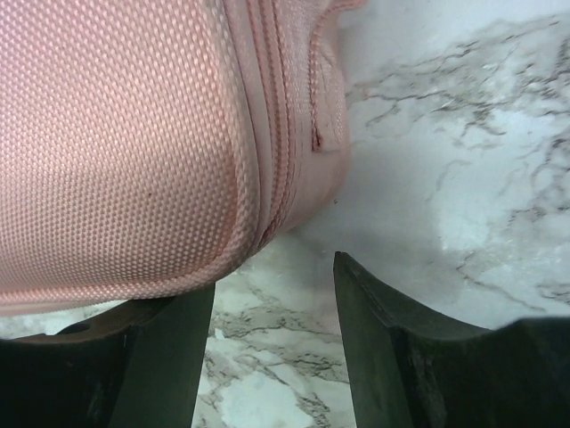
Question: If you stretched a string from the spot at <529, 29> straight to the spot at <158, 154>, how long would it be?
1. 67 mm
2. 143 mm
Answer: 2. 143 mm

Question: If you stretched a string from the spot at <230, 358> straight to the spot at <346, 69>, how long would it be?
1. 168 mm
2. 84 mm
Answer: 1. 168 mm

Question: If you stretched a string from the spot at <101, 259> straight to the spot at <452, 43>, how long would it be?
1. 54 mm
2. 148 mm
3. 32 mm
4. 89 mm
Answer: 2. 148 mm

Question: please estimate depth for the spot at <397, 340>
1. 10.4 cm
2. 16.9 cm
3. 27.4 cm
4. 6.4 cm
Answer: 4. 6.4 cm

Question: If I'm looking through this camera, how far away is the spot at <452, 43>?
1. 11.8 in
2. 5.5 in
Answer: 2. 5.5 in

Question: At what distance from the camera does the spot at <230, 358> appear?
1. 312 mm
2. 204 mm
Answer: 2. 204 mm

